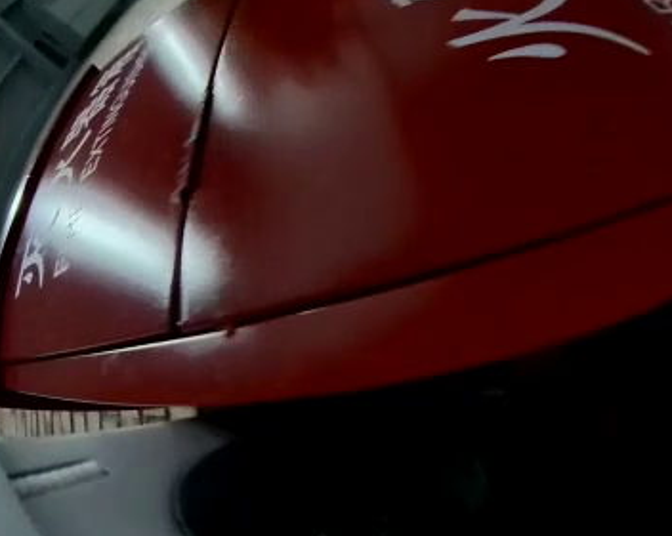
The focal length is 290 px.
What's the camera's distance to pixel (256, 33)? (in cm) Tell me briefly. About 9.9 cm.
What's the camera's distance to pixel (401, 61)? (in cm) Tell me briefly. About 6.2 cm.
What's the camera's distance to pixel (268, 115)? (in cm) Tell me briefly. About 7.5 cm.
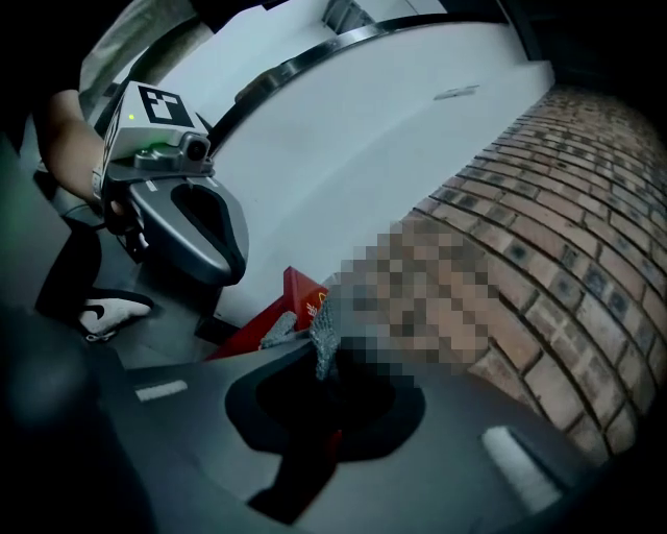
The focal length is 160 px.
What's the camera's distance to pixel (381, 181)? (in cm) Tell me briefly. About 41.7 cm.
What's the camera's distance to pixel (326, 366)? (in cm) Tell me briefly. About 8.6 cm.
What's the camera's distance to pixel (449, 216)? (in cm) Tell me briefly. About 31.6 cm.
